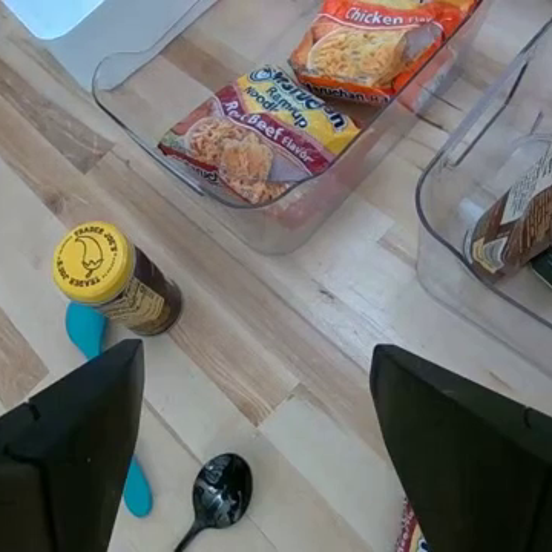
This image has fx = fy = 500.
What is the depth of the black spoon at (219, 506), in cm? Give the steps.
True size ≈ 3.2 cm
Opposite edges: (194, 499), (243, 513)
Apparent size = √((243 − 194)² + (513 − 499)²) = 51 px
Distance from the camera = focal length × true size / apparent size = 500 × 3.2 / 51 = 31.4 cm
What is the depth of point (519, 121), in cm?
36.3
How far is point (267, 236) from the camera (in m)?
0.355
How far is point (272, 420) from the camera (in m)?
0.341
